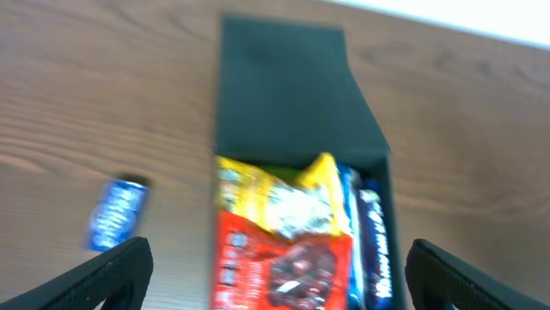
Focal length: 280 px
Suppose a hand presses on the camera-view left side of the blue packet seen at (121, 202) and shoves it sideways; will the blue packet seen at (121, 202) go toward the gripper or away from the gripper?
=> toward the gripper
Suppose a toss meant for the blue packet seen at (121, 202) hit the yellow packet seen at (295, 211) instead. Did it go wide to the right or left of the target, as seen by the camera?
=> right
